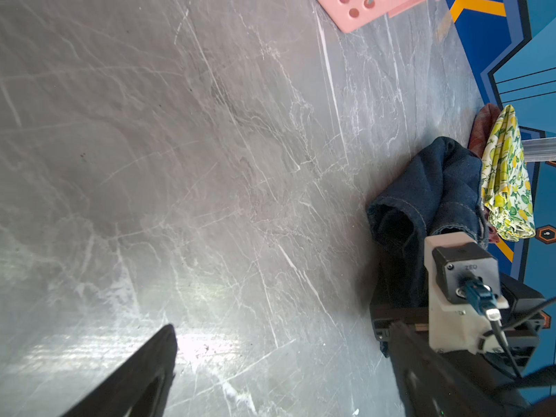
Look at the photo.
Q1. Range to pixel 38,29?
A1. Roughly 4.3 in.

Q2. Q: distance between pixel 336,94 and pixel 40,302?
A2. Roughly 10.0 in.

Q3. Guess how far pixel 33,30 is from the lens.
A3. Roughly 4.3 in.

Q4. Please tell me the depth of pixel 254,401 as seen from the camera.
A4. Roughly 8.0 in.

